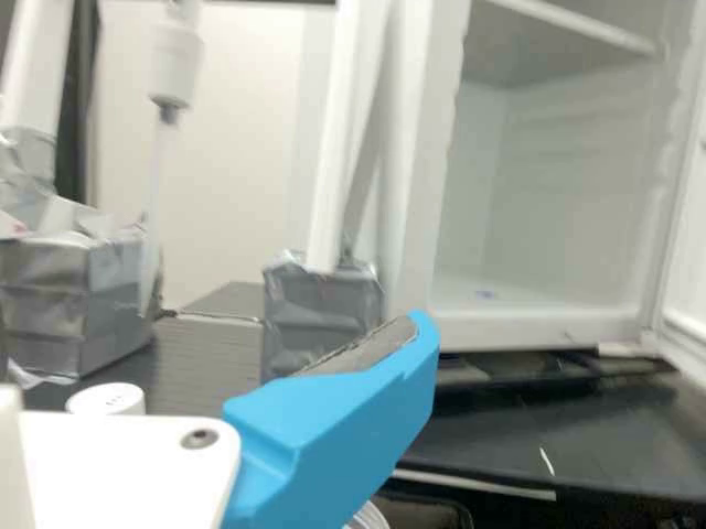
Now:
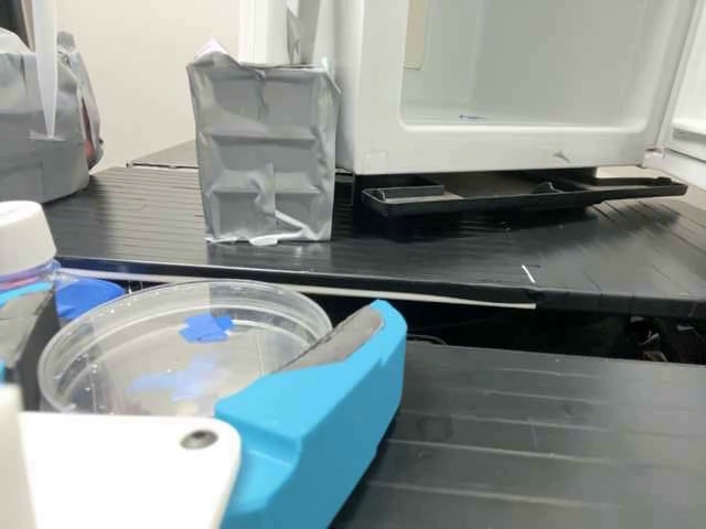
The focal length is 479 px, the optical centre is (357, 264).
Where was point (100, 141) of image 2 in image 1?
[161, 298]
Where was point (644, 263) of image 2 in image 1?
[647, 452]
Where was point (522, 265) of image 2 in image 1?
[539, 447]
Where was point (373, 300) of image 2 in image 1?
[408, 479]
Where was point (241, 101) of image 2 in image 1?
[303, 297]
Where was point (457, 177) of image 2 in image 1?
[475, 350]
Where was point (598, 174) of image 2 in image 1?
[600, 348]
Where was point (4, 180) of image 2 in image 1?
[90, 344]
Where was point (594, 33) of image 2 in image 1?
[587, 226]
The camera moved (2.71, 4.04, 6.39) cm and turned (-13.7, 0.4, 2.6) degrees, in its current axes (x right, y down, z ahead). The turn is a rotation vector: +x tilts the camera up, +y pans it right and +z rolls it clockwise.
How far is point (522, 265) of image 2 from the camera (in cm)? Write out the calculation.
Match in image 1: (539, 447)
Lens distortion: small
Without the rotation = (539, 447) rotated by (13.7, -0.4, -2.6) degrees = (530, 317)
Parallax in y = 317 - 265 = 52 px
Pixels from centre = 317 - 264 = 53 px
Depth = (focal length · move down - pixels from centre · move ahead) / parallax = (479 · 4.04 - 53 · 6.39) / 52 = (1935.16 - 338.67) / 52 = 1596.49 / 52 = 30.7 cm
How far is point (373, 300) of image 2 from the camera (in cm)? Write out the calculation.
Match in image 1: (408, 479)
Lens distortion: small
Without the rotation = (408, 479) rotated by (13.7, -0.4, -2.6) degrees = (408, 350)
Parallax in y = 350 - 300 = 50 px
Pixels from centre = 350 - 264 = 86 px
Depth = (focal length · move down - pixels from centre · move ahead) / parallax = (479 · 4.04 - 86 · 6.39) / 50 = (1935.16 - 549.54) / 50 = 1385.62 / 50 = 27.7 cm
